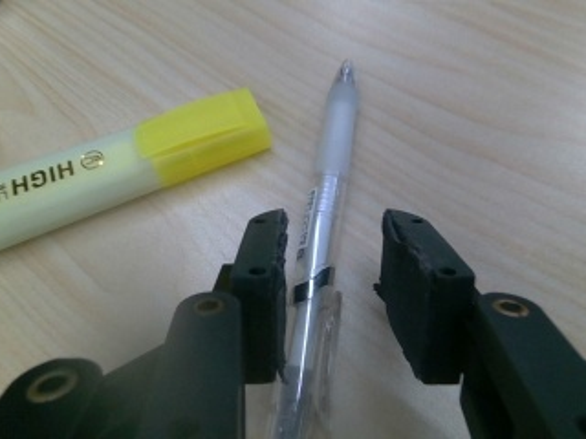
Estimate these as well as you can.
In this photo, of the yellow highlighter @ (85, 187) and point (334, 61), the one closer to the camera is the yellow highlighter @ (85, 187).
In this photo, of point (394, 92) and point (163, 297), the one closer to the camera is point (163, 297).
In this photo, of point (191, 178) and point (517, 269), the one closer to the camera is point (517, 269).
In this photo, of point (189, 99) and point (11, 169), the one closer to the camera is point (11, 169).
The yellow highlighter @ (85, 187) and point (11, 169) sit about 26 mm from each other.
